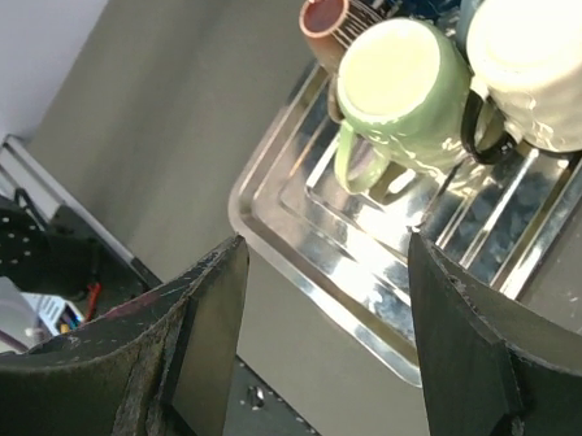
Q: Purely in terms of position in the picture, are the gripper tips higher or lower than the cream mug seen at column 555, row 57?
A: Lower.
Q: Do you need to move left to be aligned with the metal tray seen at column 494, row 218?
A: No.
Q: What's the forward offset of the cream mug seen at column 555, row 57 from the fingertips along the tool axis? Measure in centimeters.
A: 14.0cm.
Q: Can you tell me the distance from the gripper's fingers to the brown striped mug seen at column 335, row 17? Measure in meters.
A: 0.251m.
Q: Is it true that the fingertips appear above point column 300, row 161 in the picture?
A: No.
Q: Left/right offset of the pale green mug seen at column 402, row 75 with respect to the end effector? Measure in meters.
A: 0.043m right.
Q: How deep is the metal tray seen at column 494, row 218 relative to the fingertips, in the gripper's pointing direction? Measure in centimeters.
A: 12.5cm.
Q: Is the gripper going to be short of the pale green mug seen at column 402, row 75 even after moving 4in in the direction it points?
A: Yes.
